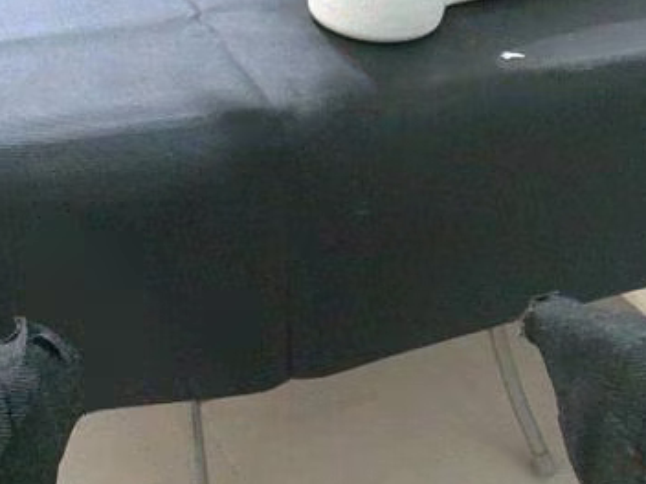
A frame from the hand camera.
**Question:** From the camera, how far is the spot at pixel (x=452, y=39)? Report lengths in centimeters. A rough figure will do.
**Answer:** Approximately 32 cm

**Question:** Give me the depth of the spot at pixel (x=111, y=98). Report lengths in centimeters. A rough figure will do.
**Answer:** Approximately 27 cm

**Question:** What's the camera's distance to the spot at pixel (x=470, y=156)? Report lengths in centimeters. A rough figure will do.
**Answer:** Approximately 31 cm

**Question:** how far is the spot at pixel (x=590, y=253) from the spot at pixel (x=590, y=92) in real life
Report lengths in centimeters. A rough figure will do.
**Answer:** Approximately 9 cm

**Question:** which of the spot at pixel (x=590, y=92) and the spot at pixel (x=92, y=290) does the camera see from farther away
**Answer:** The spot at pixel (x=590, y=92)

